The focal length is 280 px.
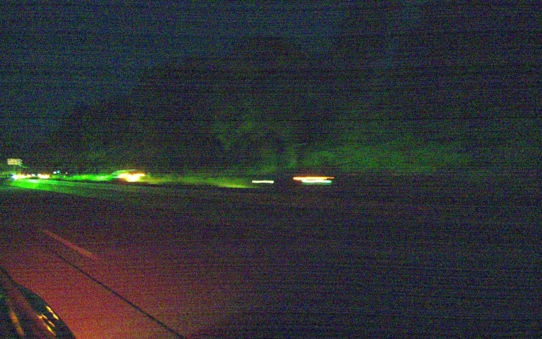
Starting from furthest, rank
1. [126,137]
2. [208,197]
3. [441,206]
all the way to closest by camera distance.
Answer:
1. [126,137]
2. [208,197]
3. [441,206]

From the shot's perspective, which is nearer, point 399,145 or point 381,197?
point 381,197

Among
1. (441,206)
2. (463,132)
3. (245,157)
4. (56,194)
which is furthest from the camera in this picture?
(245,157)

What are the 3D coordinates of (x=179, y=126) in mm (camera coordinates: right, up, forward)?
(-12886, 6091, 41526)

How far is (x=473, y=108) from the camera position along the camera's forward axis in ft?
76.7

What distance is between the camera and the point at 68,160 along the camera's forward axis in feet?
236

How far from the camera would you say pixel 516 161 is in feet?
63.5

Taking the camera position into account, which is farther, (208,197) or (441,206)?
(208,197)

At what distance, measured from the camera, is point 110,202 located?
46.0 feet

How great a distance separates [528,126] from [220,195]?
23146 mm

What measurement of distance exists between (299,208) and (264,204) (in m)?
1.14

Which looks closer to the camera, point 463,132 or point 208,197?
point 208,197

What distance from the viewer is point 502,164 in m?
20.2

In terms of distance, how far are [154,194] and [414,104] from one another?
21639mm

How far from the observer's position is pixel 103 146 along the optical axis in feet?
187

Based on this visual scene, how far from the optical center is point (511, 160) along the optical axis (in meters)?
18.7

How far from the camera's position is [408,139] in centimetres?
2428

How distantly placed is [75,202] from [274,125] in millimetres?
16379

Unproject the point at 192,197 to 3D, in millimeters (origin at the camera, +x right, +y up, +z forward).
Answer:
(-2720, -1025, 10325)

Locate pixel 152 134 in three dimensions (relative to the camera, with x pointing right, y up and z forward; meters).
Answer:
(-17.12, 4.90, 42.16)

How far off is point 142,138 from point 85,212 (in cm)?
4250

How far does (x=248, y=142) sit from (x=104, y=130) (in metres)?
34.9

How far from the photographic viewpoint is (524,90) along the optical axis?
26505 mm
